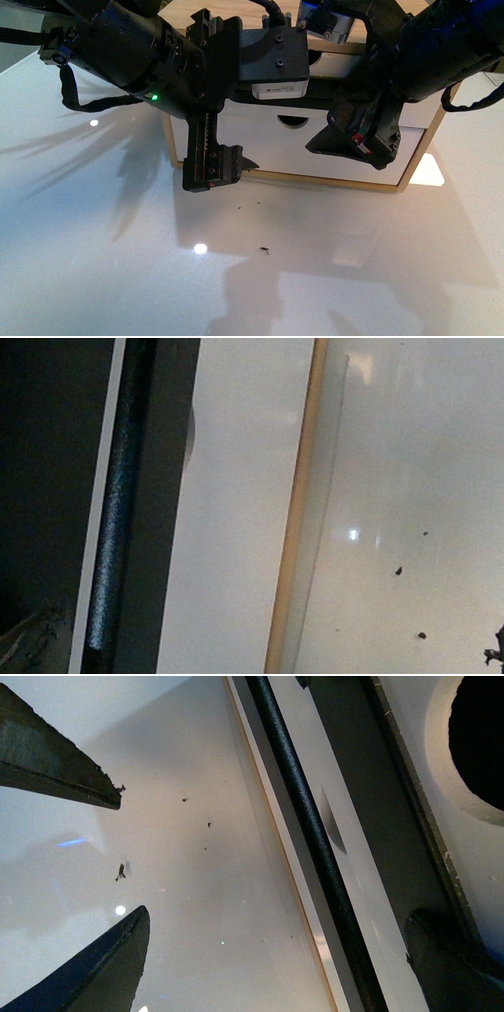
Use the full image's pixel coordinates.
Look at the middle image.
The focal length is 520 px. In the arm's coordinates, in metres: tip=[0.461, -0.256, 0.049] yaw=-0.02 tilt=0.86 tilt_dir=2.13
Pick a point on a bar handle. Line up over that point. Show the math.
Bar handle: at (114, 498)
Spot straight below the gripper: (425, 616)
Error right in the image ≈ -0.011 m
Error up in the image ≈ 0.021 m
Image right, in the arm's axes = (cos(yaw), sin(yaw)) = (cos(-0.02), sin(-0.02)) = (1.000, -0.020)
Image up, in the arm's axes = (-sin(yaw), cos(yaw)) = (0.020, 1.000)
Move = error right × image right + error up × image up = -0.011 × (1.000, -0.020) + 0.021 × (0.020, 1.000) = (-0.011, 0.021) m
Target = tip + move = (0.461, -0.256) + (-0.011, 0.021) = (0.450, -0.235) m
Distance to move = √((-0.011)² + 0.021²) = 0.024 m
Lined up before moving (within 0.02 m)? 0.024 ≥ 0.02, so no
